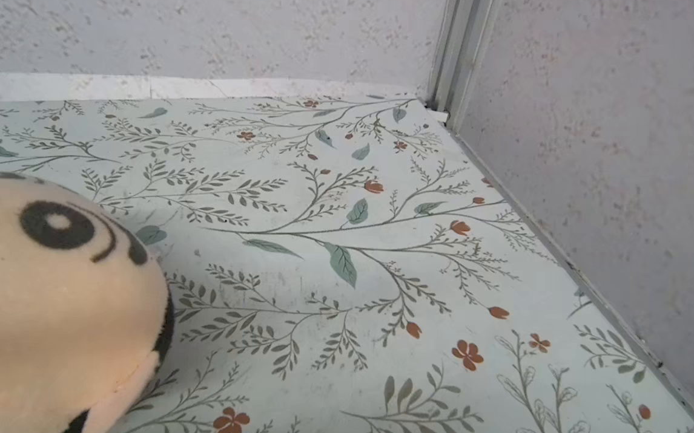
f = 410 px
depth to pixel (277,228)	28.8 cm
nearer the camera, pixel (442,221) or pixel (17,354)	pixel (17,354)
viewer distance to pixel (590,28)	34.9 cm
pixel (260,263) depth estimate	26.0 cm
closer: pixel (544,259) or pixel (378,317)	pixel (378,317)
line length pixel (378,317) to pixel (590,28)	29.1 cm
